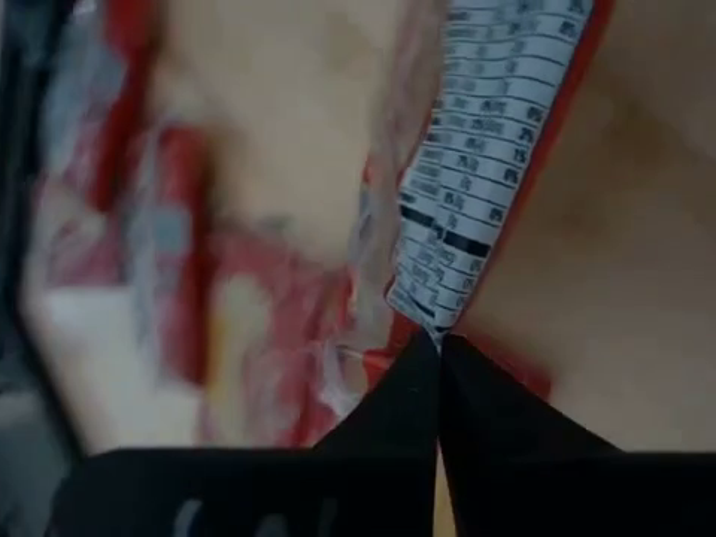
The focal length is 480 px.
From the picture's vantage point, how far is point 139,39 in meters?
0.285

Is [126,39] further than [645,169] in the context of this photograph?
Yes

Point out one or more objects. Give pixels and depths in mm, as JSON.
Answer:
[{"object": "printed nutrition table", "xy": [492, 134], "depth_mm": 91}]

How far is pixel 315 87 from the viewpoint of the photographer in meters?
0.204

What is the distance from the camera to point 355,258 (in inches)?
7.80

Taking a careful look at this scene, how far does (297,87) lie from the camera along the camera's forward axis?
210 mm

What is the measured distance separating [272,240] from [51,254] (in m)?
0.286

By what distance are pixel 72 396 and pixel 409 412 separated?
47.5 centimetres

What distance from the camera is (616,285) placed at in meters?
0.137

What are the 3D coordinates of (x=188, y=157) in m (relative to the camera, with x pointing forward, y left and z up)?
(0.271, 0.091, 0.060)

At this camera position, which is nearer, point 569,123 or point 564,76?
point 564,76

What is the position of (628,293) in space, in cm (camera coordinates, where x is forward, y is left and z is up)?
(13.5, -8.0, -0.7)

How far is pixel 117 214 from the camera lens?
0.336 meters

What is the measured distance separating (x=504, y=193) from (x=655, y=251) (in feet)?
0.221

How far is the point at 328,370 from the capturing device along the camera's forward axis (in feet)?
0.724

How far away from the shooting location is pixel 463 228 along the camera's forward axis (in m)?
0.097

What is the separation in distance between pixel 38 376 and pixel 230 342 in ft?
1.165

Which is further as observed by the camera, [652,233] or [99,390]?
[99,390]
